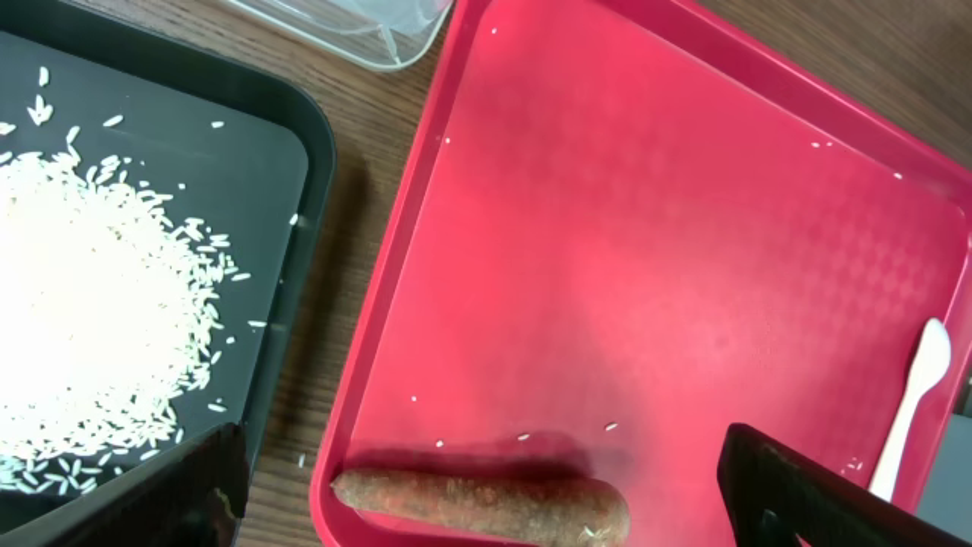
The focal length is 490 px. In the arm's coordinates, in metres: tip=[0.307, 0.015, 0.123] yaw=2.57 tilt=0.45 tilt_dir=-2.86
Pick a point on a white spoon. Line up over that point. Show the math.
White spoon: at (933, 356)
Where the gripper would land: (394, 312)
Error right in the image ≈ 0.363 m
Error up in the image ≈ -0.047 m
Image right, in the arm's axes = (cos(yaw), sin(yaw)) = (cos(2.57), sin(2.57)) = (-0.841, 0.541)
Image up, in the arm's axes = (-sin(yaw), cos(yaw)) = (-0.541, -0.841)
Move = error right × image right + error up × image up = 0.363 × (-0.841, 0.541) + (-0.047) × (-0.541, -0.841) = (-0.280, 0.236) m
New position = tip + move = (0.307, 0.015) + (-0.280, 0.236) = (0.027, 0.251) m
Length of the move = √((-0.280)² + 0.236²) = 0.366 m
Lined up before the move (within 0.02 m)? 0.366 ≥ 0.02, so no
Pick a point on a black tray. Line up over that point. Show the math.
Black tray: at (254, 166)
Where the gripper would land: (394, 312)
Error right in the image ≈ -0.056 m
Error up in the image ≈ 0.063 m
Image right, in the arm's axes = (cos(yaw), sin(yaw)) = (cos(2.57), sin(2.57)) = (-0.841, 0.541)
Image up, in the arm's axes = (-sin(yaw), cos(yaw)) = (-0.541, -0.841)
Move = error right × image right + error up × image up = -0.056 × (-0.841, 0.541) + 0.063 × (-0.541, -0.841) = (0.013, -0.083) m
New position = tip + move = (0.307, 0.015) + (0.013, -0.083) = (0.320, -0.068) m
Length of the move = √(0.013² + (-0.083)²) = 0.084 m
Lined up before the move (within 0.02 m)? 0.084 ≥ 0.02, so no
